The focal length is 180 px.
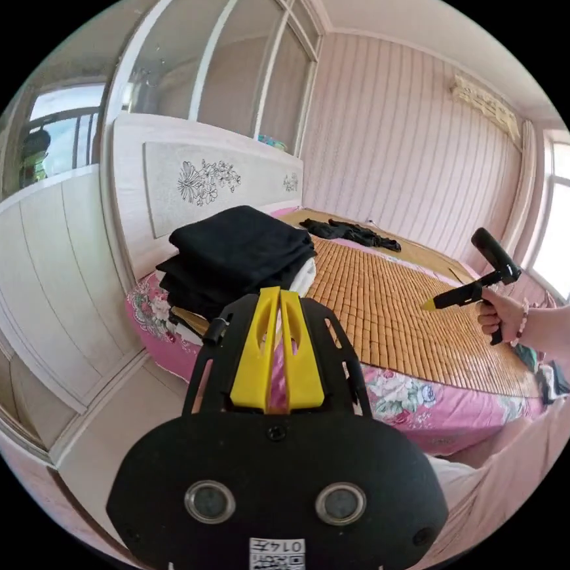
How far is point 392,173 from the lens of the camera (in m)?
1.620

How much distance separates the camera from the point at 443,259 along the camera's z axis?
148.9cm

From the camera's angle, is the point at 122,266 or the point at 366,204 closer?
the point at 122,266

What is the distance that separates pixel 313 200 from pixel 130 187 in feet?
6.549

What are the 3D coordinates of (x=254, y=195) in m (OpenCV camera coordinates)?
(-0.205, -0.604, 1.155)

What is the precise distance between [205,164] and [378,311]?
3.108 ft

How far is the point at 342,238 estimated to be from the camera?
1285mm

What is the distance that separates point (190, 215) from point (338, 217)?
1.718 meters

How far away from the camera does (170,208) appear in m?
0.610

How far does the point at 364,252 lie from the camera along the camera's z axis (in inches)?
44.00

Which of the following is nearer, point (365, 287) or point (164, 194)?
point (164, 194)

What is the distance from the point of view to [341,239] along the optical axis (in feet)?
4.178

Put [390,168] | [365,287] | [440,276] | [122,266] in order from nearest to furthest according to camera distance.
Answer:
[122,266]
[365,287]
[440,276]
[390,168]

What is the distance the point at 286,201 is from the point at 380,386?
1.715m

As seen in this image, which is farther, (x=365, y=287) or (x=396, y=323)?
(x=365, y=287)

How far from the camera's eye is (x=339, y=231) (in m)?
1.257

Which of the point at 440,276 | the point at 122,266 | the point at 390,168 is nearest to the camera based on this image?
the point at 122,266

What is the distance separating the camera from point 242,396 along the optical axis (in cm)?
6.1

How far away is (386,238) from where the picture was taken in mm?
1397

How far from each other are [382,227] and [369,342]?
1.929 metres

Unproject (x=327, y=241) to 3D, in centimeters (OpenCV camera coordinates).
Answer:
(27.7, -28.5, 117.1)

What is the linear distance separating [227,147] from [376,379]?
1.132 m

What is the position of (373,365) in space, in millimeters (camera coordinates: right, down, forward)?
(222, 202, 407)
